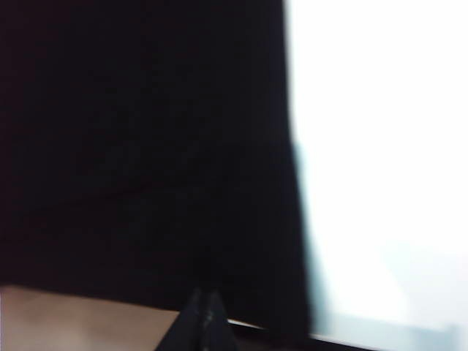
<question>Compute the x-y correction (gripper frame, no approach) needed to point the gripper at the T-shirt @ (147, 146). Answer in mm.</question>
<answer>Move 60 millimetres left and 27 millimetres down.</answer>
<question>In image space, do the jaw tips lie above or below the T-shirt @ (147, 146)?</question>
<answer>In the shot, the jaw tips are below the T-shirt @ (147, 146).</answer>
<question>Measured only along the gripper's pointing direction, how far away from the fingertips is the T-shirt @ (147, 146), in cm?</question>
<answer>15.2 centimetres ahead.</answer>
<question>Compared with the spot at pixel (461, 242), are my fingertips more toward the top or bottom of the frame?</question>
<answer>The fingertips are nearer the bottom of the frame than the spot at pixel (461, 242).</answer>
